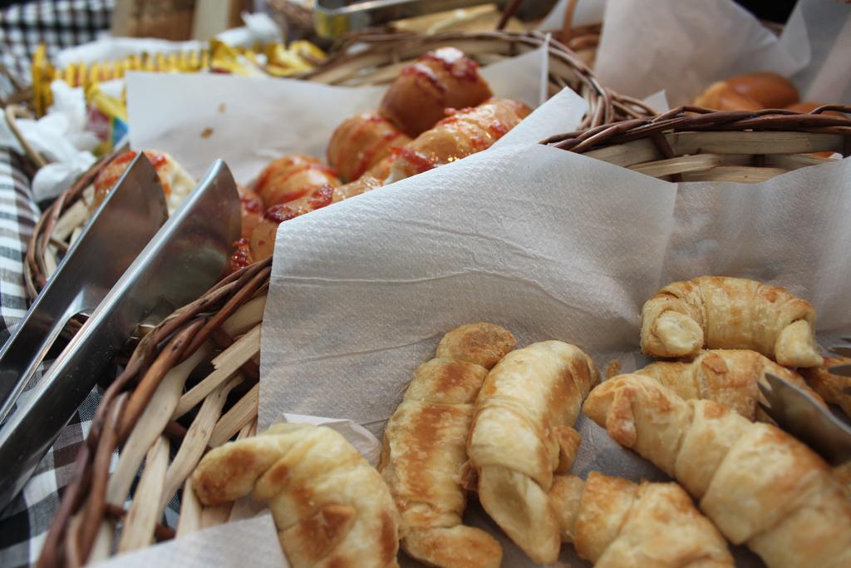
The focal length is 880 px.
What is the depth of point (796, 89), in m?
0.626
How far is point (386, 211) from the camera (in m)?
0.406
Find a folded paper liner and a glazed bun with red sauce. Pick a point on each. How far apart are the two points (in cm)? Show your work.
Folded paper liner: at (273, 112), depth ~ 63.2 cm
Glazed bun with red sauce: at (458, 136), depth ~ 48.6 cm
Offset in the image plane ~ 13.4 cm
Depth offset = 63.2 - 48.6 = 14.6 cm
Total distance = sqrt(offset in the image plane**2 + depth offset**2) = sqrt(13.4**2 + 14.6**2) = 19.8 cm
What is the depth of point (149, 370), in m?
0.366
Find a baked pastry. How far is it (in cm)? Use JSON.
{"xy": [528, 439], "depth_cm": 35.6}
